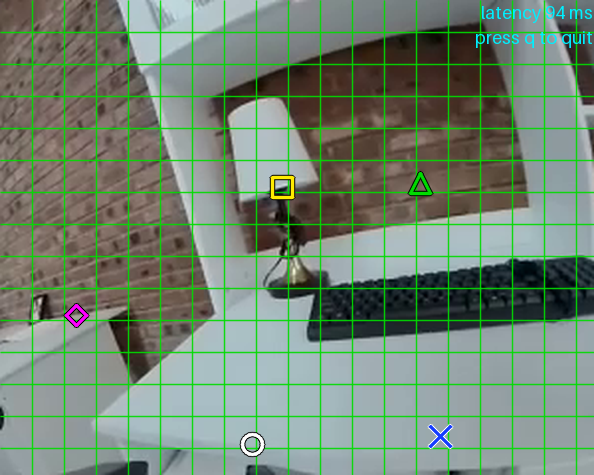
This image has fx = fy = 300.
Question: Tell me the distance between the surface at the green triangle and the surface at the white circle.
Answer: 734 mm.

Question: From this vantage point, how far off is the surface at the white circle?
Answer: 197 mm.

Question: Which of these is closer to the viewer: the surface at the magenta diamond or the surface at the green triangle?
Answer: The surface at the green triangle.

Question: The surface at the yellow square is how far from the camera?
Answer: 562 mm.

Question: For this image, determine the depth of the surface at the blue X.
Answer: 189 mm.

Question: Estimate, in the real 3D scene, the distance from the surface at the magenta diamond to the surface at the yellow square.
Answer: 1068 mm.

